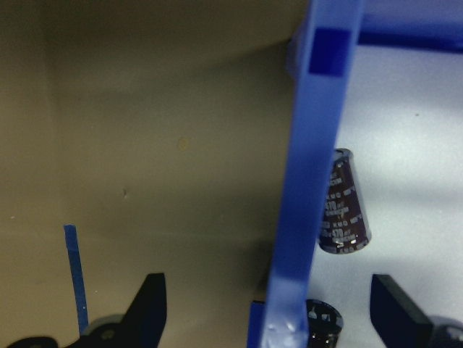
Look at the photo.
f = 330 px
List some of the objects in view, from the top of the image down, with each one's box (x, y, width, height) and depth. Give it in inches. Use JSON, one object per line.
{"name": "brown cylindrical capacitor", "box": [319, 149, 52, 105], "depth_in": 7.0}
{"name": "blue tape strip", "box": [64, 225, 24, 110], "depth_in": 10.4}
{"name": "brown cylindrical capacitor", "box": [306, 299, 38, 49], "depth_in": 8.2}

